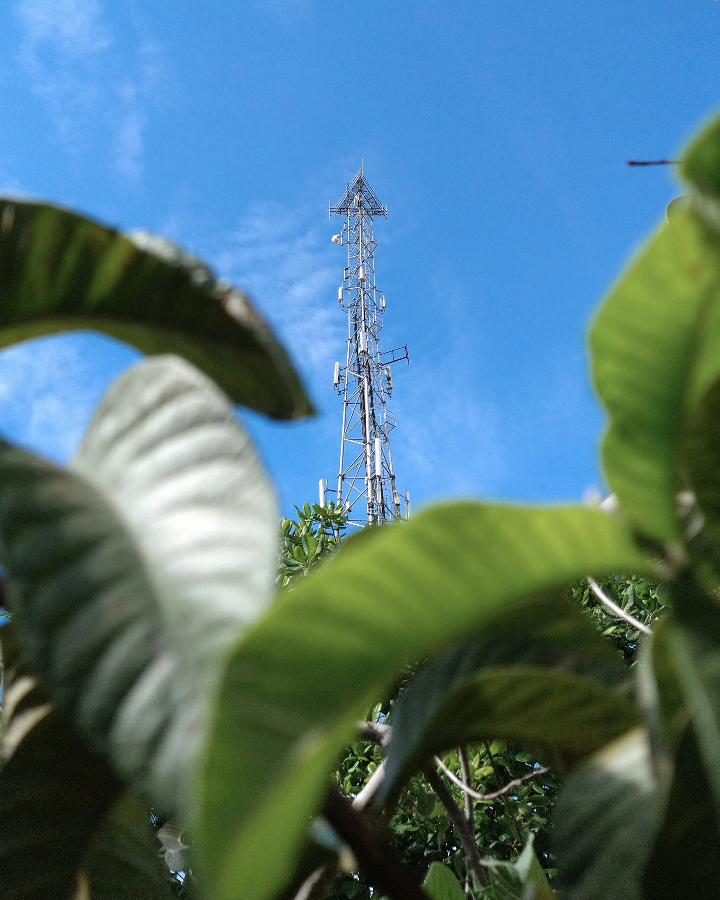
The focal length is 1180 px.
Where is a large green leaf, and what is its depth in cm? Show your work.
Pixel: (513, 690)
Edge pixels: (392, 726), (621, 658)
Size in pixels = √((621 − 392)² + (726 − 658)²) = 239 px
Real size ≈ 11.0 cm
Depth = focal length × real size ÷ size in pixels = 1180 × 11.0 ÷ 239 = 54.3 cm
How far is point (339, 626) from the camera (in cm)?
41.5
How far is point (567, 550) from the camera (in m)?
0.47
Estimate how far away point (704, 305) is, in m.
0.47
